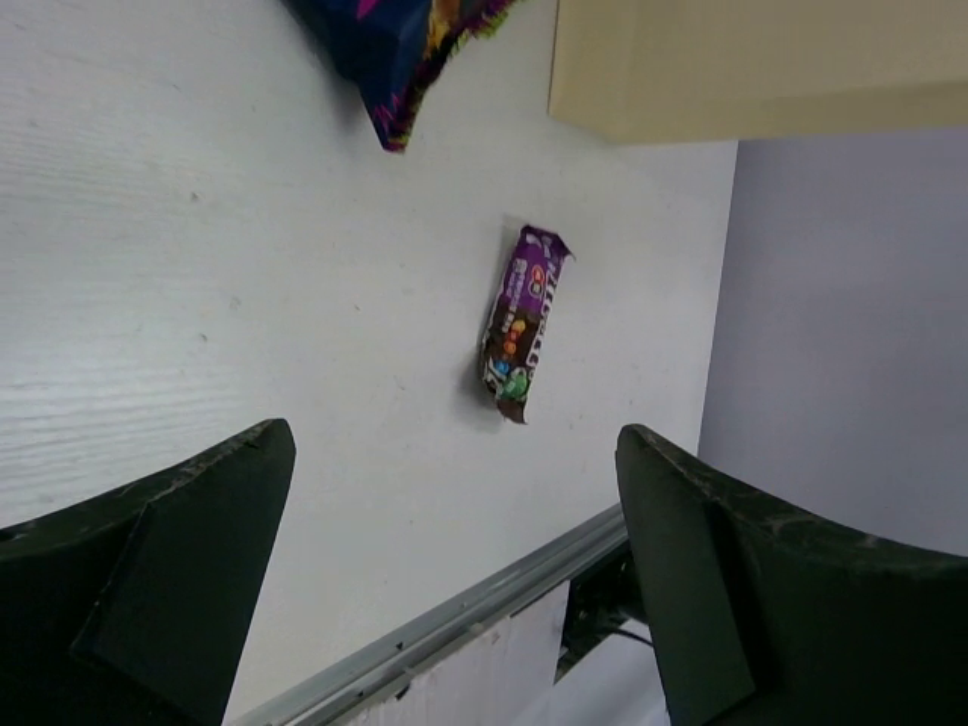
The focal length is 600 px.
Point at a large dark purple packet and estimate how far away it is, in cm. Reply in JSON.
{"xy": [511, 341], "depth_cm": 38.1}
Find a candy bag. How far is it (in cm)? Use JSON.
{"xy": [390, 46], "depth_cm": 24.6}
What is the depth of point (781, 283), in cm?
75.3
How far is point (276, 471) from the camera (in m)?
0.138
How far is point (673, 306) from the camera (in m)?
0.635
